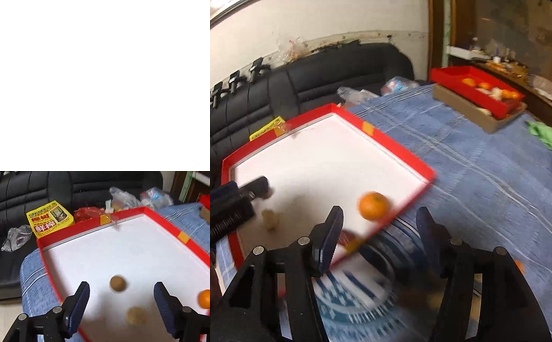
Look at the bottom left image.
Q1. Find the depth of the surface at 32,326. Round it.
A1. 6 cm

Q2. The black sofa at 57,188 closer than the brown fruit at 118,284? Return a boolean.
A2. false

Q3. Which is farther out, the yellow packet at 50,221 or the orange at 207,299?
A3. the yellow packet

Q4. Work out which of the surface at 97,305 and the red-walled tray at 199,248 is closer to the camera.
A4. the surface at 97,305

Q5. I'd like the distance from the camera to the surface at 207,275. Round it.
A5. 20 cm

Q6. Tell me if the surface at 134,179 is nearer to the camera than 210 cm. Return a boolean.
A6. true

